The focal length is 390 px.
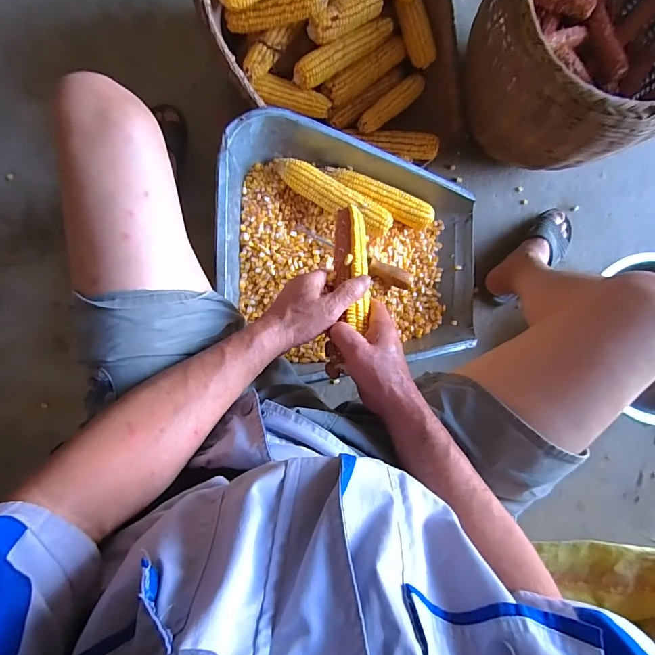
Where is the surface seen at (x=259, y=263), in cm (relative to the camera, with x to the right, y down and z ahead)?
(-11.6, -10.9, 66.8)

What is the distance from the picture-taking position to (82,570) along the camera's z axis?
242 millimetres

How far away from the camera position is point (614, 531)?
0.884 m

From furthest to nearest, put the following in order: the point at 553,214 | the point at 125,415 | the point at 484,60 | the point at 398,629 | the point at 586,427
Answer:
the point at 553,214, the point at 484,60, the point at 586,427, the point at 125,415, the point at 398,629

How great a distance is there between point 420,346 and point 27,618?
2.130 feet

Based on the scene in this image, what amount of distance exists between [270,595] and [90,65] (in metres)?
1.049

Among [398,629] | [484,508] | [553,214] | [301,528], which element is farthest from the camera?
[553,214]

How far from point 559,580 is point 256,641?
89.5cm

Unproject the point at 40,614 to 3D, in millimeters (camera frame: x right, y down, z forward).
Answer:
(-146, 146, 198)

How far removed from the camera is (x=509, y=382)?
433 mm

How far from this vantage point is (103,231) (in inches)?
13.31

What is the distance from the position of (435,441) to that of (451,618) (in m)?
0.152

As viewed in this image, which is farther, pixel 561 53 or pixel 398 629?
pixel 561 53

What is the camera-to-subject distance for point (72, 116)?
0.326 m

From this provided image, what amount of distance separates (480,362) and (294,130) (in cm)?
46.9

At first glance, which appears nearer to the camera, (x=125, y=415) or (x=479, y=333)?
(x=125, y=415)

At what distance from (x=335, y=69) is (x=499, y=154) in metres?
0.365

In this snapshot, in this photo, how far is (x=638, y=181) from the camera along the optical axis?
969 millimetres

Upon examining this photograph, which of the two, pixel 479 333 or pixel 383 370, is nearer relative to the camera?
pixel 383 370

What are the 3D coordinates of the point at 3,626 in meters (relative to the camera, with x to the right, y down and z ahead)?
(-0.152, 0.140, 0.182)

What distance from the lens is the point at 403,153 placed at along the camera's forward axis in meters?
0.837

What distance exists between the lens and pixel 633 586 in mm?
813

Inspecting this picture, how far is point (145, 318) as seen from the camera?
1.157 feet
